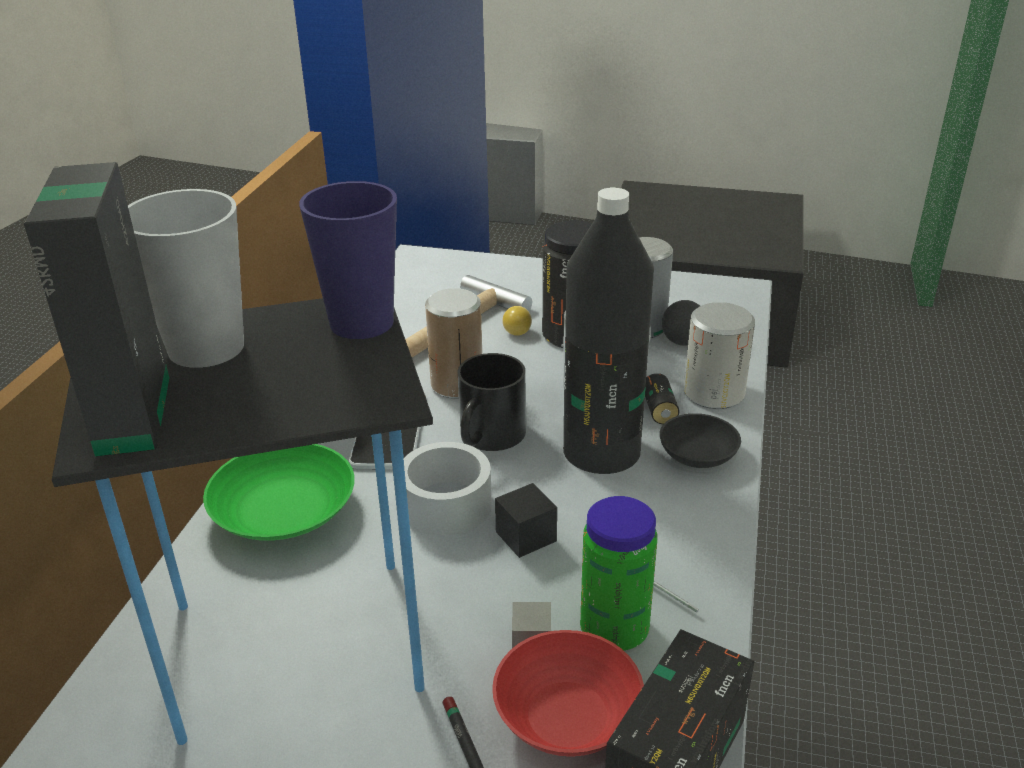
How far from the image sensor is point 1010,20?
2990 mm

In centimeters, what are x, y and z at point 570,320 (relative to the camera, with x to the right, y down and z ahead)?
(6.0, -6.5, 102.6)

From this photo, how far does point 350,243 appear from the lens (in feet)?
2.368

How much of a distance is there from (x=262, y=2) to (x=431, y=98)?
6.966 ft

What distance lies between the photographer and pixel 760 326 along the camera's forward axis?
4.482 feet

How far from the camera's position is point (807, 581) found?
2.219 m

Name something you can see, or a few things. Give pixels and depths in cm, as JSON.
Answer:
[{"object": "ball", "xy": [517, 320], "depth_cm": 132.8}]

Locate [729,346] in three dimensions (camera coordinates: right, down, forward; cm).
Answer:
(25.0, -4.3, 115.1)

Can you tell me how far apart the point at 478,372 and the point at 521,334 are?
0.194 m

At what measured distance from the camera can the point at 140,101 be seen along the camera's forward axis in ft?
14.149

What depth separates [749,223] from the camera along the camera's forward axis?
3039mm

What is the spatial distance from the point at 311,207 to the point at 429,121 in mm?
1401

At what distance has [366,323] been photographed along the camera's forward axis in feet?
2.520

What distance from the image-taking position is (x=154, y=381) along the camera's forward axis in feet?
2.225

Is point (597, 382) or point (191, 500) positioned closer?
point (597, 382)

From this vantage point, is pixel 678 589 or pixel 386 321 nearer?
pixel 386 321

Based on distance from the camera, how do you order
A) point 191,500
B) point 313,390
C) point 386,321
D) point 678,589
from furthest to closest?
point 191,500
point 678,589
point 386,321
point 313,390

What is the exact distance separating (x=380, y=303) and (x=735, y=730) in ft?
1.454
